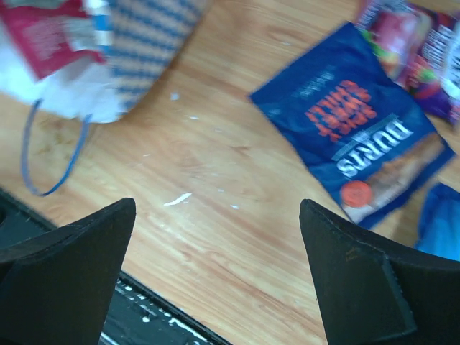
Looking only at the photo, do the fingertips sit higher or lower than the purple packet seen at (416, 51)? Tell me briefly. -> The fingertips are lower in the photo.
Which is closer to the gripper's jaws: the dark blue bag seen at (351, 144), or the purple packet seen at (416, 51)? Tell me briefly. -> That's the dark blue bag.
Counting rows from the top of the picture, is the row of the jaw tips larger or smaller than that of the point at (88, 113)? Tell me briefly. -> The row number is larger for the jaw tips.
